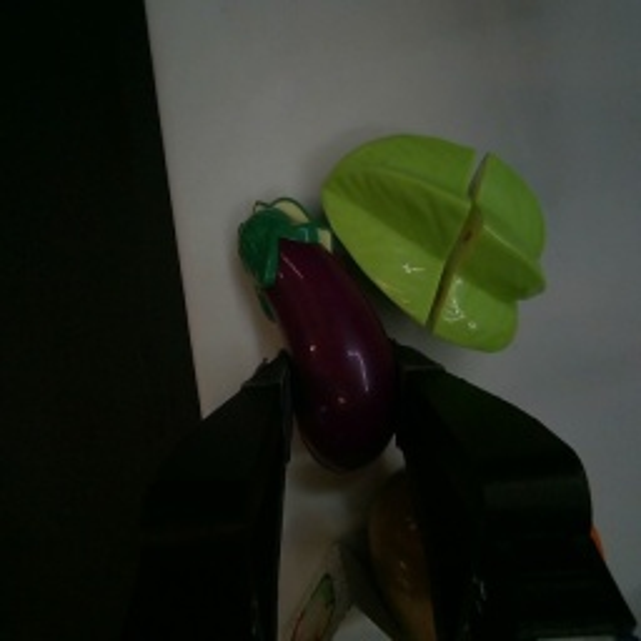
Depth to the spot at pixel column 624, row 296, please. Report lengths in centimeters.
16.0 cm.
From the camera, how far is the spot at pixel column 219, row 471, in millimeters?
76 mm.
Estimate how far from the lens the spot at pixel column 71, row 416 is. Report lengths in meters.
0.140 m.
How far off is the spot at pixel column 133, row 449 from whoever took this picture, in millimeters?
142 mm.
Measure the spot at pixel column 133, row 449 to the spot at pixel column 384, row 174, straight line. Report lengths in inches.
4.5 in.
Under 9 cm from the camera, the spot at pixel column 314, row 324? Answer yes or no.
No.
